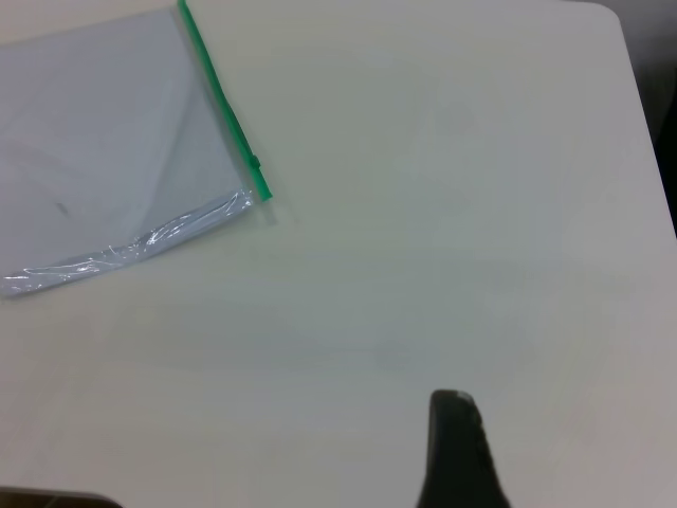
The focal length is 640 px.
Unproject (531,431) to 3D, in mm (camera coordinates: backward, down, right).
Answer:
(-468, 124, 144)

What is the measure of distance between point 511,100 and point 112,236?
39.2cm

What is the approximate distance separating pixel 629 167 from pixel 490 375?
9.71 inches

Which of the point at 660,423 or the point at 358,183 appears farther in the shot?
the point at 358,183

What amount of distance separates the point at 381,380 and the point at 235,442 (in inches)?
4.57

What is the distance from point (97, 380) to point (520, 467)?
1.035ft

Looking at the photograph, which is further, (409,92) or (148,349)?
(409,92)

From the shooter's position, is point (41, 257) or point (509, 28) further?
point (509, 28)

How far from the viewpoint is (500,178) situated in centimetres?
58.0

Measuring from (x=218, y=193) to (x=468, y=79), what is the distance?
0.896 ft

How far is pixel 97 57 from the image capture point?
65.6 cm

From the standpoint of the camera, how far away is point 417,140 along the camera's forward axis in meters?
0.603

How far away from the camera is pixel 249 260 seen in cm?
53.8

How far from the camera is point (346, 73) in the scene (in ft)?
2.117

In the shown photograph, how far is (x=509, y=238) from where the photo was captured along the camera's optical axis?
548 mm

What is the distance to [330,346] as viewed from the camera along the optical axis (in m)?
0.500

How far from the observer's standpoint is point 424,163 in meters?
0.589

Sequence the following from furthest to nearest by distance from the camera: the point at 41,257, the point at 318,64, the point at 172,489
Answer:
the point at 318,64, the point at 41,257, the point at 172,489

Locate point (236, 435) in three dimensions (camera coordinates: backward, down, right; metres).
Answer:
(-0.466, 0.127, -0.069)

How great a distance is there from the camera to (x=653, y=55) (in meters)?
0.842

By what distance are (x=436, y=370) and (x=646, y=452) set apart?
0.156 meters

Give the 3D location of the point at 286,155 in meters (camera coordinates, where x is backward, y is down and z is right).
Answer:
(-0.594, -0.097, -0.043)

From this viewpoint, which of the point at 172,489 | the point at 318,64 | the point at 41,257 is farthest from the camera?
the point at 318,64
